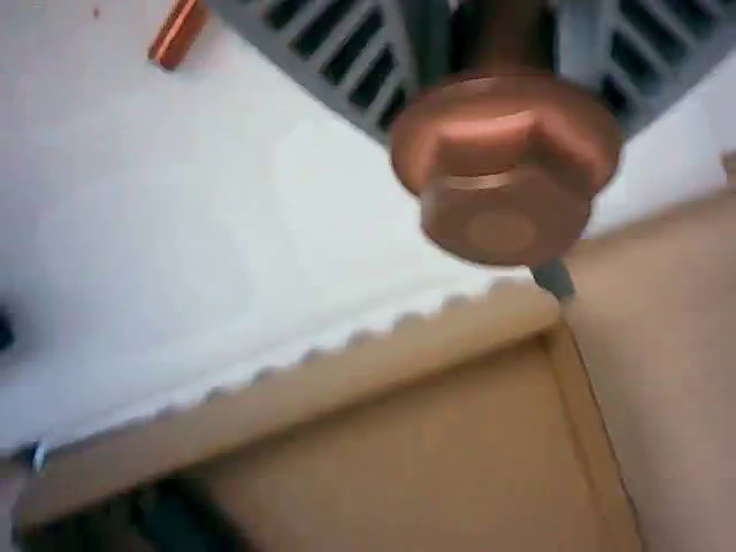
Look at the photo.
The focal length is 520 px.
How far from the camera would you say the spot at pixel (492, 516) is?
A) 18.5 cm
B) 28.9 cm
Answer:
B
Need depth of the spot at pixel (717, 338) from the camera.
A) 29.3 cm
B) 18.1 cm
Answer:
A
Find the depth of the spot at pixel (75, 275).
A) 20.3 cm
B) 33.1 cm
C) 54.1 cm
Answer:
B
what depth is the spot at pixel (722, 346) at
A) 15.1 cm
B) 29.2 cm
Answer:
B
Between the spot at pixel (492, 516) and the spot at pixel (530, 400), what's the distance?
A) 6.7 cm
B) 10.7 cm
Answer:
A
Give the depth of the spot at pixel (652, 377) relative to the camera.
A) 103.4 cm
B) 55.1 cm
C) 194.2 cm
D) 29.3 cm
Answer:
D
